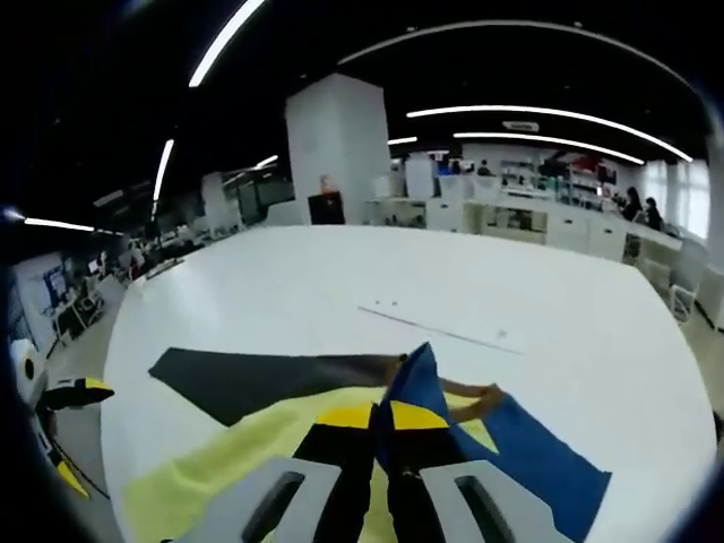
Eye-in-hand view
From the lens, the surface at (456, 394) is about 0.24 m away.
Of the surface at (204, 414) and the surface at (173, 224), the camera is closer to the surface at (204, 414).
The surface at (558, 156) sits 3.71 m from the camera.
